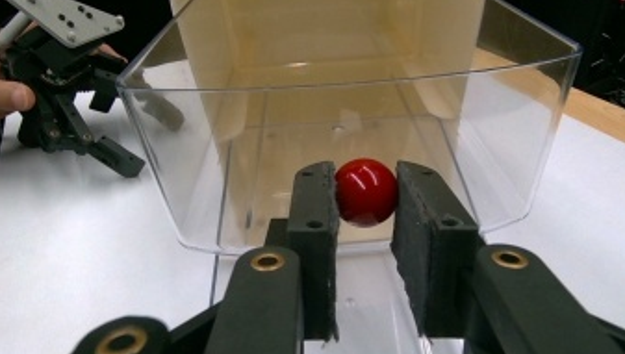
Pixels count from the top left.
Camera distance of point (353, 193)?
About 101 mm from the camera.
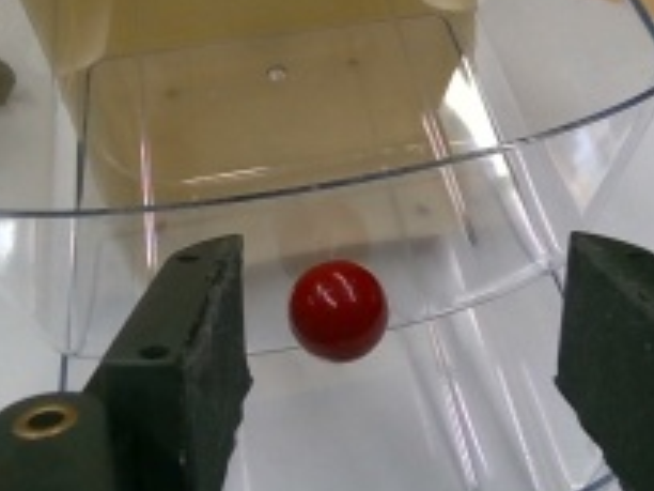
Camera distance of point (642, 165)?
About 315 mm from the camera.
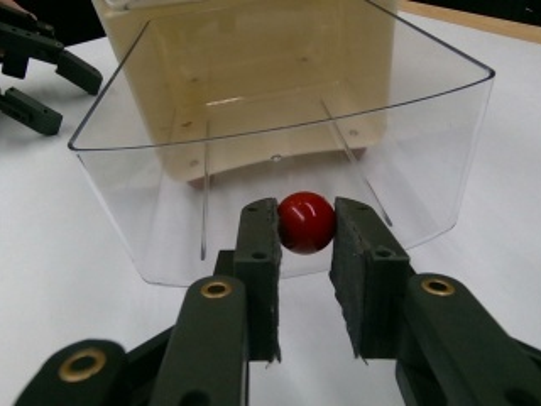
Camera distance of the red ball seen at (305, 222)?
About 97 mm from the camera.
